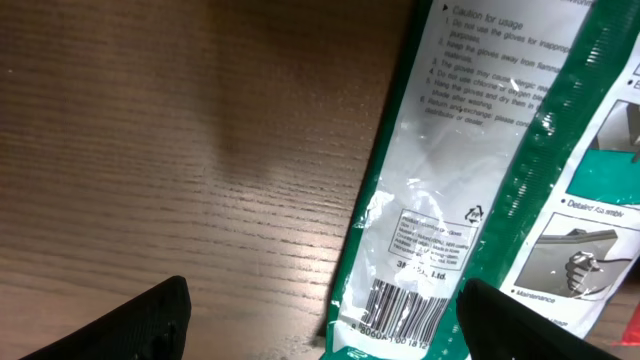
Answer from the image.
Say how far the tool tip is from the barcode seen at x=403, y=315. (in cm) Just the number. 7.5
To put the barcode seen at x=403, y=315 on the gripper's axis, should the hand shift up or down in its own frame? down
